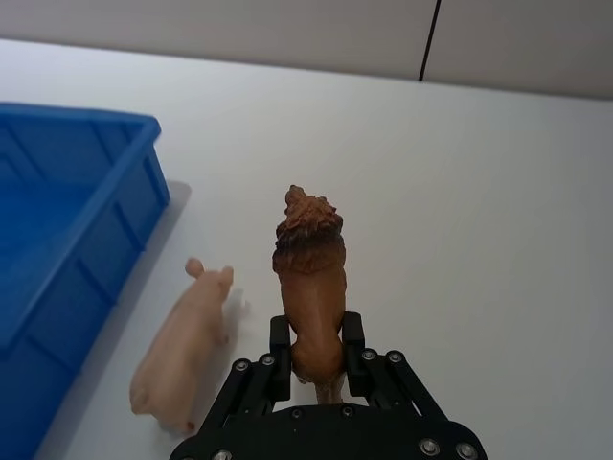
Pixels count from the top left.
Looking at the picture, what's the actual width of the brown doll at x=308, y=273? Use inches. Round it. Number only.
1
Quick question, how long is the brown doll at x=308, y=273? Use inches. Round it. Number only.
3
How far from the camera would you say the brown doll at x=308, y=273 is? Use inches. Round it. Number only.
6
